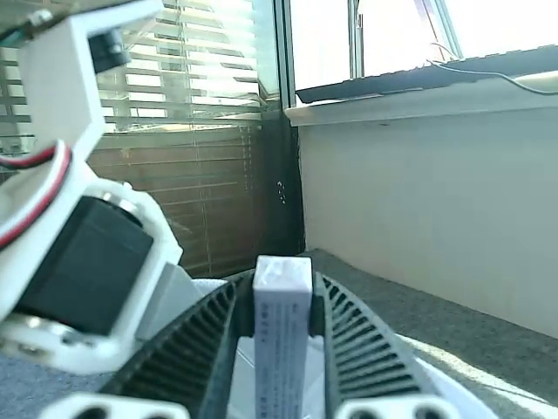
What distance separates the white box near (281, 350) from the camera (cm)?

approx. 12.6 cm

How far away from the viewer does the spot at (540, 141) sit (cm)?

approx. 39.4 cm

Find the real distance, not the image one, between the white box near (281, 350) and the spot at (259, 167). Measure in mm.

approx. 607 mm

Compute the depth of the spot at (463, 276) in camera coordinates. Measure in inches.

approx. 19.7 in

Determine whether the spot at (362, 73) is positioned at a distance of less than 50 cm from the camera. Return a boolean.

false

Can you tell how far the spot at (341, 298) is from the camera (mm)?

approx. 116 mm

